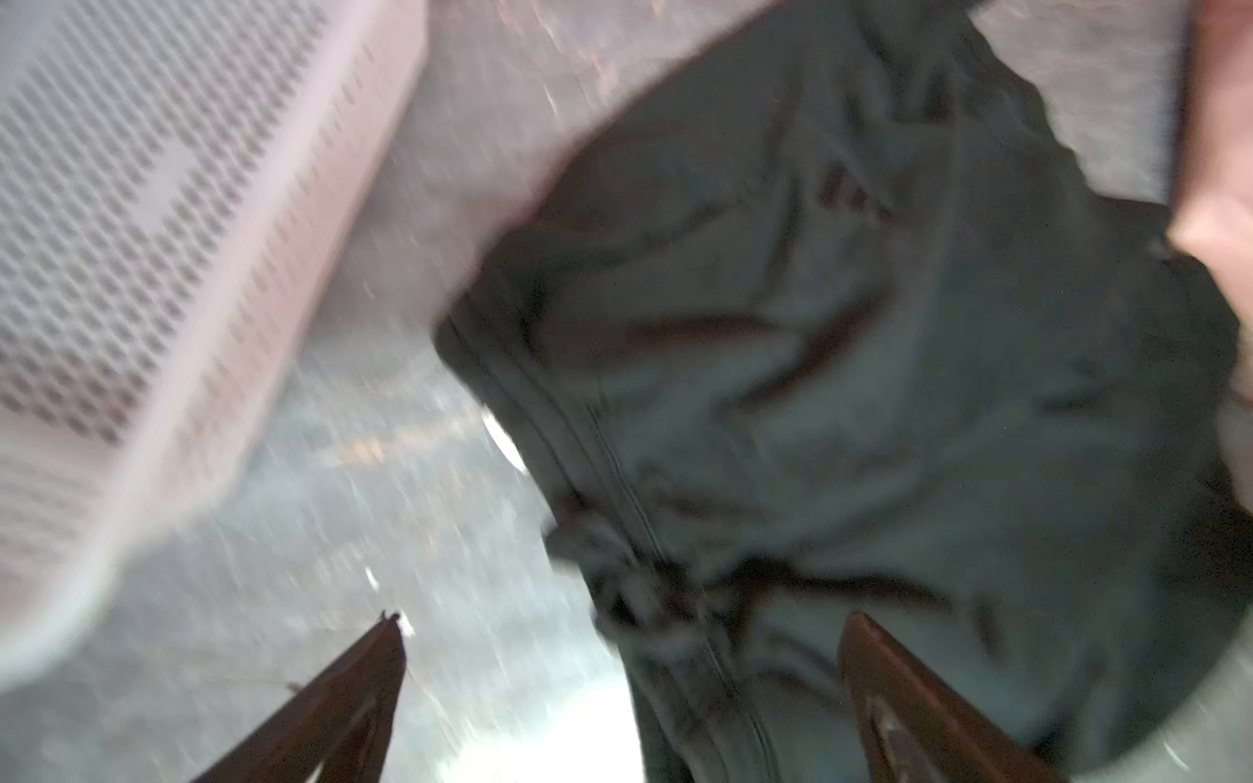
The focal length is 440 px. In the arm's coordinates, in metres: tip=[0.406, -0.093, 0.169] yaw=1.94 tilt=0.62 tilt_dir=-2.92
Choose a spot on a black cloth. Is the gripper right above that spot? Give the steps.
Black cloth: at (813, 340)
Spot straight below the gripper: (590, 535)
Gap right in the picture ≈ 0.132 m
Gap up in the picture ≈ 0.101 m
Picture right, in the arm's axes = (cos(yaw), sin(yaw)) = (cos(1.94), sin(1.94)) = (-0.361, 0.933)
Picture up, in the arm's axes = (-sin(yaw), cos(yaw)) = (-0.933, -0.361)
Move = gap right × picture right + gap up × picture up = 0.132 × (-0.361, 0.933) + 0.101 × (-0.933, -0.361) = (-0.142, 0.087) m
Target = tip + move = (0.406, -0.093) + (-0.142, 0.087) = (0.264, -0.006) m
Distance to move = √((-0.142)² + 0.087²) = 0.167 m
Lined up (within 0.02 m)? 0.167 ≥ 0.02, so no
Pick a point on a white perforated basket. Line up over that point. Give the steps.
White perforated basket: at (136, 203)
Spot straight below the gripper: (590, 535)
Gap right in the picture ≈ -0.249 m
Gap up in the picture ≈ 0.166 m
Picture right, in the arm's axes = (cos(yaw), sin(yaw)) = (cos(1.94), sin(1.94)) = (-0.361, 0.933)
Picture up, in the arm's axes = (-sin(yaw), cos(yaw)) = (-0.933, -0.361)
Move = gap right × picture right + gap up × picture up = -0.249 × (-0.361, 0.933) + 0.166 × (-0.933, -0.361) = (-0.065, -0.292) m
Target = tip + move = (0.406, -0.093) + (-0.065, -0.292) = (0.341, -0.385) m
Distance to move = √((-0.065)² + (-0.292)²) = 0.299 m
Lined up before the move (within 0.02 m)? 0.299 ≥ 0.02, so no
